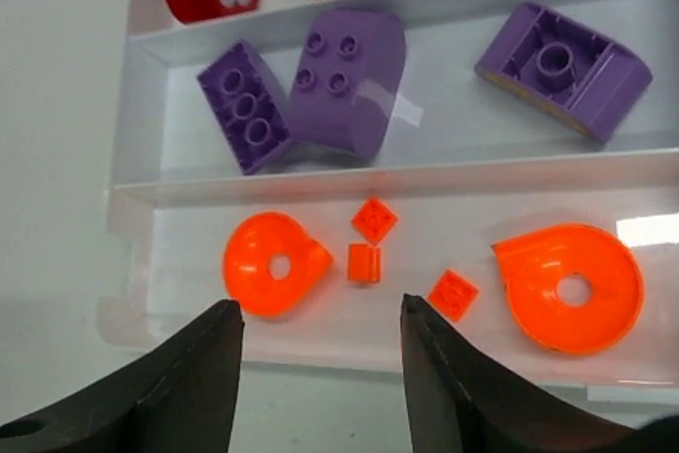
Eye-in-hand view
Operator: In image coordinates, must the white plastic tray seen at (473, 167) move up or down to reach the lego seen at (587, 80)?
Robot: Up.
Operator: Pretend the robot grabs the lego seen at (587, 80) and brings it to the white plastic tray seen at (473, 167). Does the gripper carry it left or right in the frame?
Robot: Left.
Operator: Is the lego seen at (587, 80) narrow enough to fit in a gripper that opens to 1.4 cm? Return a boolean.
Robot: False
